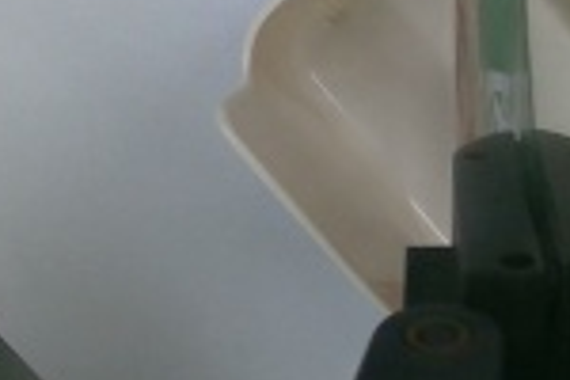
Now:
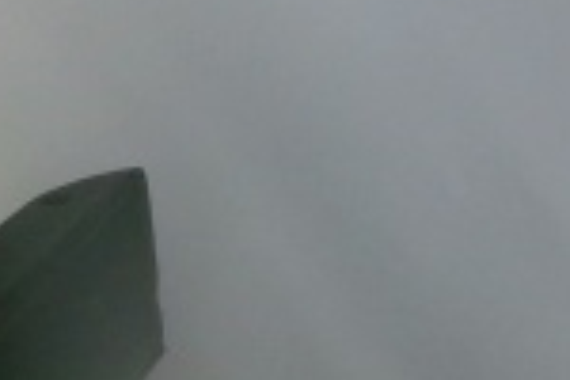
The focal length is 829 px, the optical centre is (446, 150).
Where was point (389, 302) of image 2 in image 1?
out of view
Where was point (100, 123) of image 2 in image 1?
out of view
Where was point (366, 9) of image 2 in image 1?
out of view
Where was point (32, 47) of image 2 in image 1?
out of view
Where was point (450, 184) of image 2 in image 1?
out of view
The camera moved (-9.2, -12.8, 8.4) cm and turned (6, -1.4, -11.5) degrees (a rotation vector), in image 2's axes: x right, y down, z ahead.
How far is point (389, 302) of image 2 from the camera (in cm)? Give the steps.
Same point in image 1: out of view, so can't triangulate
Depth by eye ≈ 25.3 cm
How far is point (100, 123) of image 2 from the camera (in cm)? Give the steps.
Same point in image 1: out of view, so can't triangulate
Depth by eye ≈ 25.8 cm
